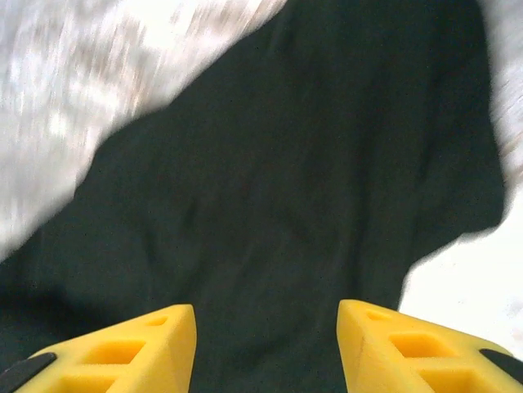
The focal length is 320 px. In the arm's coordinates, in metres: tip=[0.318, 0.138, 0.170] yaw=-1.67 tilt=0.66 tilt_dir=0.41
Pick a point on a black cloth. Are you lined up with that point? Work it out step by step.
Black cloth: pixel (329, 155)
Where the gripper would land, going straight down: (340, 267)
Gap right in the picture ≈ -0.004 m
Gap up in the picture ≈ 0.086 m
Picture right, in the arm's axes = (cos(yaw), sin(yaw)) = (cos(-1.67), sin(-1.67)) = (-0.099, -0.995)
Picture up, in the arm's axes = (-sin(yaw), cos(yaw)) = (0.995, -0.099)
Move = gap right · picture right + gap up · picture up = -0.004 · (-0.099, -0.995) + 0.086 · (0.995, -0.099) = (0.086, -0.005) m
New position = tip + move = (0.318, 0.138) + (0.086, -0.005) = (0.404, 0.133) m
Length of the move = √(0.086² + (-0.005)²) = 0.086 m
Lined up (within 0.02 m)? 0.086 ≥ 0.02, so no
